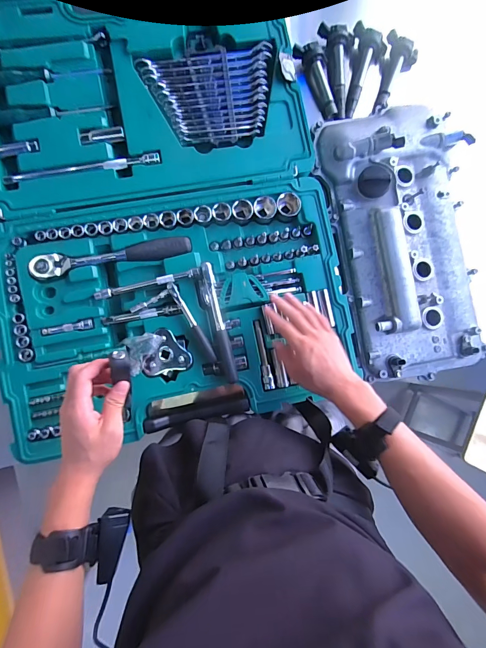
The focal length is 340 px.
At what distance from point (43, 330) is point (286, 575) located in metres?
0.472

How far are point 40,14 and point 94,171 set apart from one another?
26.8 centimetres

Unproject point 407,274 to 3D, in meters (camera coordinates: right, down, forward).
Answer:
(0.278, -0.084, 0.582)

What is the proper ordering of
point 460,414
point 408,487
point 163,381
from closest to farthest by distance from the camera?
point 408,487
point 163,381
point 460,414

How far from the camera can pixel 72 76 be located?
573mm

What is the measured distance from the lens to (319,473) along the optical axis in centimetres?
41.8

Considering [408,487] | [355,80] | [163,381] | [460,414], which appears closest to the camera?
[408,487]

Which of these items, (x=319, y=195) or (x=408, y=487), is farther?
(x=319, y=195)

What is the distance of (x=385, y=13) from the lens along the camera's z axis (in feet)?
5.806

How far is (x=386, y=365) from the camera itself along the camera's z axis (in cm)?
59.7

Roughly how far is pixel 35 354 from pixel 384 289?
1.891ft

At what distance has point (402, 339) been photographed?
1.993ft

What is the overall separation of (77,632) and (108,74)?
77.4 centimetres

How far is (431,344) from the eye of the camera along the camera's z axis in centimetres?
61.4

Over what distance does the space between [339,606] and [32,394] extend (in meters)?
0.490

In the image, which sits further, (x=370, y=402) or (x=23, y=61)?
(x=23, y=61)

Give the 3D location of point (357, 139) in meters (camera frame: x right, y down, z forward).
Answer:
(0.199, -0.320, 0.599)

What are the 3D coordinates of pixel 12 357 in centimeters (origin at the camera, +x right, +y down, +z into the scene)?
(-34.9, 5.1, 52.2)

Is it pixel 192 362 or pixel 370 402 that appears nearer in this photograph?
pixel 370 402

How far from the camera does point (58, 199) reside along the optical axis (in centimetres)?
55.4

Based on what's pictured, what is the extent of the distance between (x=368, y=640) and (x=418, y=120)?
73.2 centimetres

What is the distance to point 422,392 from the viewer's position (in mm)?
1423

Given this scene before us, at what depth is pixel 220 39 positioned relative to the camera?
60.0 centimetres
